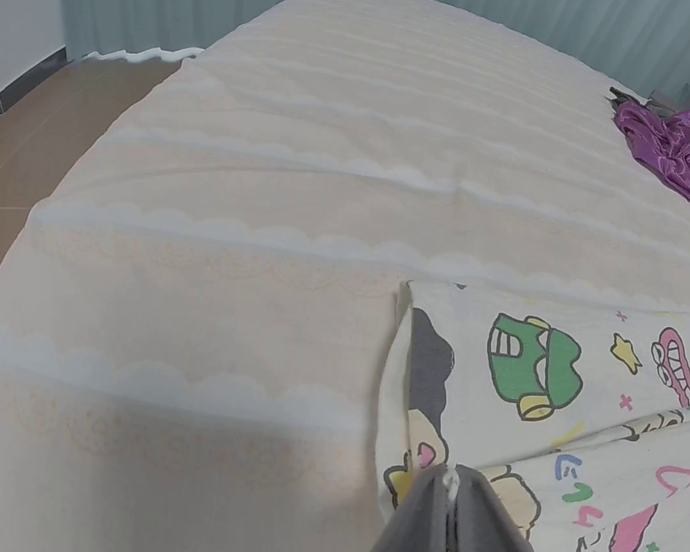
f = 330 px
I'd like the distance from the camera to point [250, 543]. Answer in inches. 3.3 in.
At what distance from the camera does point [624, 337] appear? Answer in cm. 12.8 cm.
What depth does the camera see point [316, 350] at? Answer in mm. 129 mm.
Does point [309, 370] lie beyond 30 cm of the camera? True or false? False.
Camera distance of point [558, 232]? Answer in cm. 19.4 cm.
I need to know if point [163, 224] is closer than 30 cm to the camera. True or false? True.
